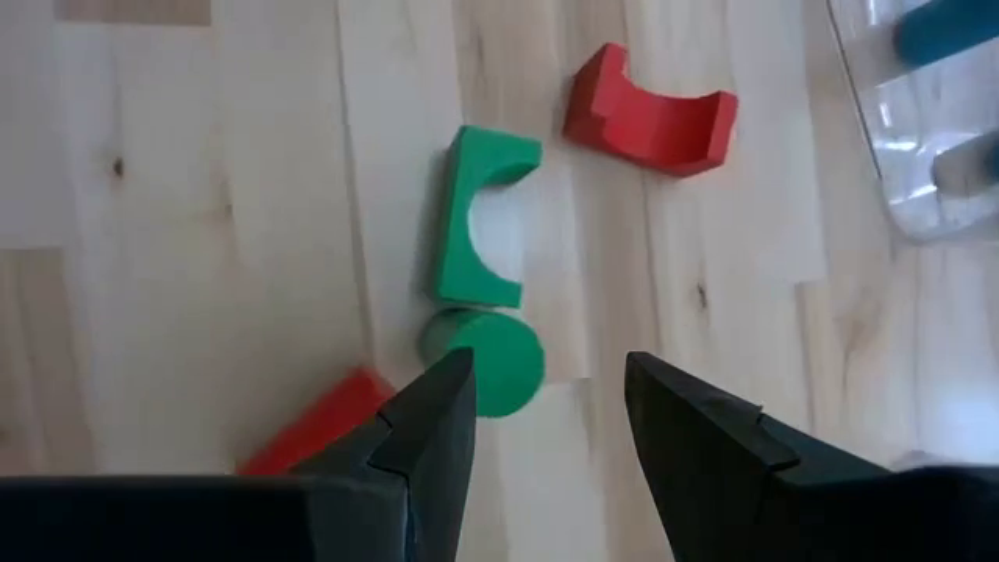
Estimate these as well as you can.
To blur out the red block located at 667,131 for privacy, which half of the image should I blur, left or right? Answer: right
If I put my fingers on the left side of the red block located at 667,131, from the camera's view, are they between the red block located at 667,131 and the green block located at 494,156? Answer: yes
